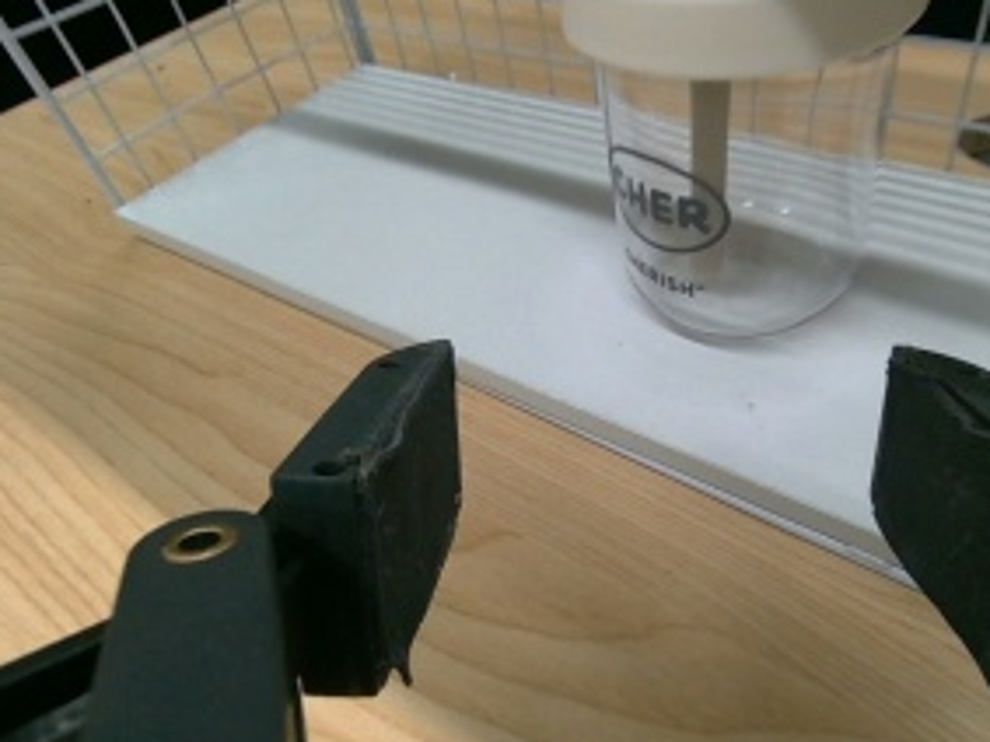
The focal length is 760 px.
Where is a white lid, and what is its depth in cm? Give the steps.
Position in the image: (697, 15)
Edges: (564, 17), (914, 17)
Apparent size = 914 - 564 = 350 px
True size: about 7.5 cm
Distance from the camera = focal length * true size / apparent size = 760 * 7.5 / 350 = 16.3 cm
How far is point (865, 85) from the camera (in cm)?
17.0
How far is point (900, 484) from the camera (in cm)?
9.1
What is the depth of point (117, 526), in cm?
22.5
